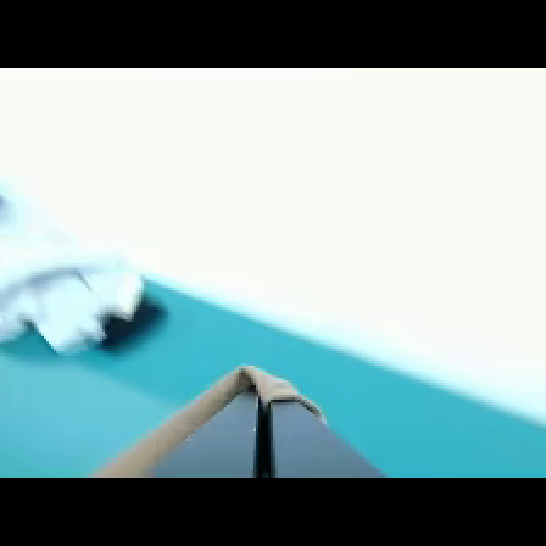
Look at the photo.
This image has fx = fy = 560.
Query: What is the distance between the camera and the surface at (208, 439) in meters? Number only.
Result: 0.122
